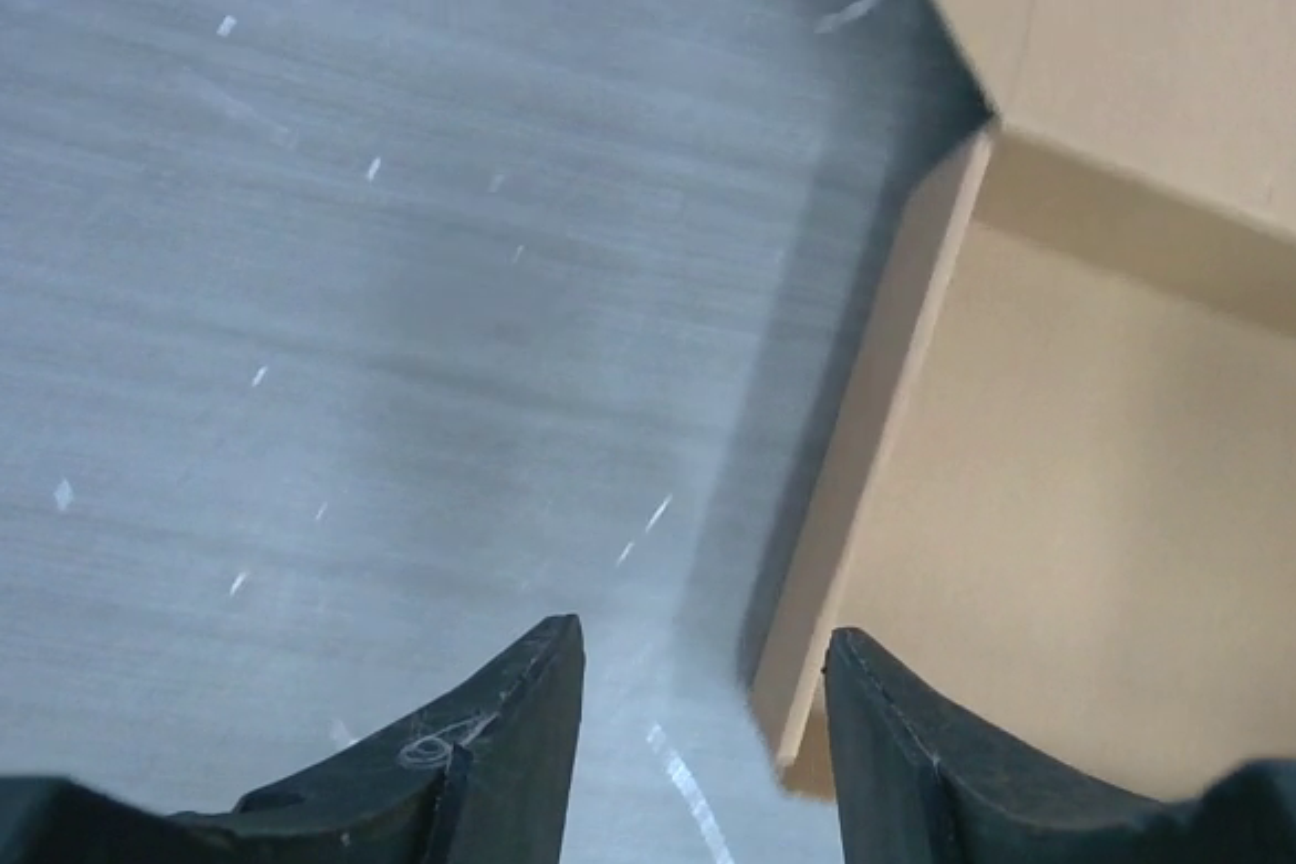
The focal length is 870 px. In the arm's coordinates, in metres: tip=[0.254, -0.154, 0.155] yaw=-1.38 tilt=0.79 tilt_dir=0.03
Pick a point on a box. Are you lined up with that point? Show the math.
Box: at (1113, 500)
Where the gripper would land if lowered straight down: (628, 535)
Gap right in the image ≈ 0.176 m
Gap up in the image ≈ 0.013 m
Image right, in the arm's axes = (cos(yaw), sin(yaw)) = (cos(-1.38), sin(-1.38)) = (0.190, -0.982)
Image up, in the arm's axes = (-sin(yaw), cos(yaw)) = (0.982, 0.190)
Move = gap right × image right + gap up × image up = 0.176 × (0.190, -0.982) + 0.013 × (0.982, 0.190) = (0.046, -0.170) m
New position = tip + move = (0.254, -0.154) + (0.046, -0.170) = (0.300, -0.324) m
Length of the move = √(0.046² + (-0.170)²) = 0.176 m
Lined up (within 0.02 m)? 0.176 ≥ 0.02, so no
